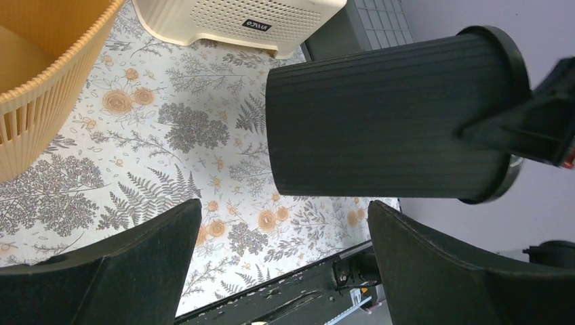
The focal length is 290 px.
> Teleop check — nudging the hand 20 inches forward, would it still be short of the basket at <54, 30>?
Nope
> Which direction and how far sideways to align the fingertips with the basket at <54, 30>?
Left by 11.3 inches
